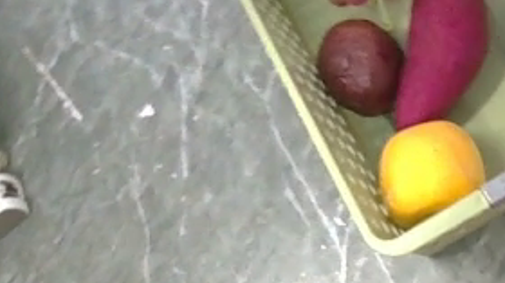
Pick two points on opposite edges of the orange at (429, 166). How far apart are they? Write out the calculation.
Real size ≈ 5.8 cm
Edge pixels: (382, 190), (474, 144)
Size in the image = √((474 − 382)² + (190 − 144)²) = 103 px
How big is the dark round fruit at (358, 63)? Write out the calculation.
Real size ≈ 5.6 cm
Edge pixels: (349, 108), (368, 20)
Size in the image = √((368 − 349)² + (108 − 20)²) = 90 px
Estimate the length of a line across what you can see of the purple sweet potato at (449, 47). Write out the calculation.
Real size ≈ 4.8 cm
Edge pixels: (408, 41), (486, 54)
Size in the image = √((486 − 408)² + (54 − 41)²) = 79 px
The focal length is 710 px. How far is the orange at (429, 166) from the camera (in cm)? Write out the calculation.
Depth = focal length × real size / size in the image = 710 × 5.8 / 103 = 40.0 cm
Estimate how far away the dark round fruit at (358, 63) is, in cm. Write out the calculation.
Depth = focal length × real size / size in the image = 710 × 5.6 / 90 = 44.2 cm
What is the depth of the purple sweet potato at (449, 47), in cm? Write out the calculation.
Depth = focal length × real size / size in the image = 710 × 4.8 / 79 = 43.1 cm
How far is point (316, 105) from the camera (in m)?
0.42
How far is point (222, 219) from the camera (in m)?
0.51
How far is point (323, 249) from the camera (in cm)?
47.4
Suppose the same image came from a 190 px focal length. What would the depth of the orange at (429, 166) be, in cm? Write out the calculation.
Depth = focal length × real size / size in the image = 190 × 5.8 / 103 = 10.7 cm
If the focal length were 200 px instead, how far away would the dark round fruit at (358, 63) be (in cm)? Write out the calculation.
Depth = focal length × real size / size in the image = 200 × 5.6 / 90 = 12.4 cm
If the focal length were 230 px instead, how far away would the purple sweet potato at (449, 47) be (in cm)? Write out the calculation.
Depth = focal length × real size / size in the image = 230 × 4.8 / 79 = 14.0 cm
